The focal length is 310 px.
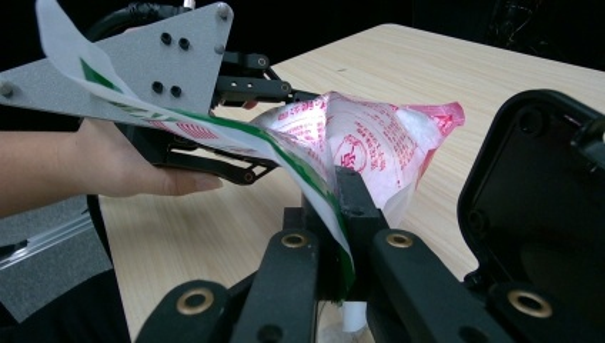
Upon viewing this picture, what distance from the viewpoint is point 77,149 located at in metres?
0.206

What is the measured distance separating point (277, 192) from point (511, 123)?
22.7 centimetres

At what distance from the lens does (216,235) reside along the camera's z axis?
0.917 ft

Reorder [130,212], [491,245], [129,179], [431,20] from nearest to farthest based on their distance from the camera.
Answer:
[491,245], [129,179], [130,212], [431,20]

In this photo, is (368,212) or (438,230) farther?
(438,230)

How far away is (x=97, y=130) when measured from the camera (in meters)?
0.194

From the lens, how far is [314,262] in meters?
0.065

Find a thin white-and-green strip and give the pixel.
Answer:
(236, 139)

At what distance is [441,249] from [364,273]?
0.186 meters

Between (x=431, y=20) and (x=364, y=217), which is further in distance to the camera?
(x=431, y=20)

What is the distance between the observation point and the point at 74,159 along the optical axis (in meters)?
0.208

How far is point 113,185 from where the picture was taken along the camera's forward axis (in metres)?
0.204

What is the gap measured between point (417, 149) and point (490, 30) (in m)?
1.602

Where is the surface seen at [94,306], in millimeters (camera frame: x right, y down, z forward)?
(-217, 142, 322)

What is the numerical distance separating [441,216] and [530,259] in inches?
6.11

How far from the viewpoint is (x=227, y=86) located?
194mm

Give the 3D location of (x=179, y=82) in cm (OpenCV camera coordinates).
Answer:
(-5.2, -3.7, 13.0)

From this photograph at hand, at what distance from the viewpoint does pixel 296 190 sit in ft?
1.017
